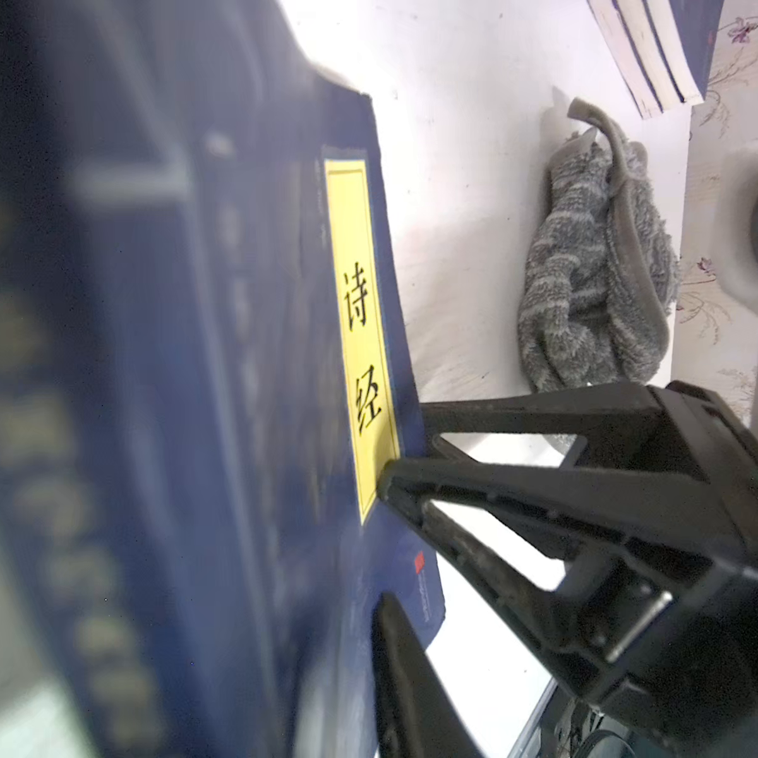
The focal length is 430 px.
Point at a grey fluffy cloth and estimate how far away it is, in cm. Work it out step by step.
Position in the image: (599, 290)
Edges: (533, 241), (676, 262)
Apparent size = √((676 − 533)² + (262 − 241)²) = 145 px
Physical size ≈ 6.8 cm
Distance = focal length × physical size / apparent size = 430 × 6.8 / 145 = 20.2 cm
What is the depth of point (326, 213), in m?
0.117
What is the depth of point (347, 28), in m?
0.120
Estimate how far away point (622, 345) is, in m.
0.208
